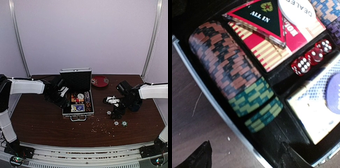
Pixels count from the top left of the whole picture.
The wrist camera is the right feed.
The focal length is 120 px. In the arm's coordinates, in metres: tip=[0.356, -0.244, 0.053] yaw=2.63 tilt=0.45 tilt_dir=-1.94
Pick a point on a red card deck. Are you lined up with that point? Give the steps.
Red card deck: pixel (271, 58)
Going straight down, the gripper lands at: (245, 144)
Error right in the picture ≈ 0.024 m
Error up in the picture ≈ 0.080 m
Picture right, in the arm's axes = (cos(yaw), sin(yaw)) = (cos(2.63), sin(2.63)) = (-0.872, 0.490)
Picture up, in the arm's axes = (-sin(yaw), cos(yaw)) = (-0.490, -0.872)
Move = error right × picture right + error up × picture up = 0.024 × (-0.872, 0.490) + 0.080 × (-0.490, -0.872) = (-0.060, -0.058) m
Goal = tip + move = (0.356, -0.244) + (-0.060, -0.058) = (0.296, -0.302) m
Distance to move = √((-0.060)² + (-0.058)²) = 0.083 m
Lined up (within 0.02 m)? 0.083 ≥ 0.02, so no
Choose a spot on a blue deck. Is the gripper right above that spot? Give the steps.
Blue deck: pixel (317, 111)
Going straight down, the gripper lands at: (245, 144)
Error right in the picture ≈ 0.073 m
Error up in the picture ≈ 0.029 m
Picture right, in the arm's axes = (cos(yaw), sin(yaw)) = (cos(2.63), sin(2.63)) = (-0.872, 0.490)
Picture up, in the arm's axes = (-sin(yaw), cos(yaw)) = (-0.490, -0.872)
Move = error right × picture right + error up × picture up = 0.073 × (-0.872, 0.490) + 0.029 × (-0.490, -0.872) = (-0.078, 0.010) m
Goal = tip + move = (0.356, -0.244) + (-0.078, 0.010) = (0.278, -0.234) m
Distance to move = √((-0.078)² + 0.010²) = 0.079 m
Lined up (within 0.02 m)? 0.079 ≥ 0.02, so no
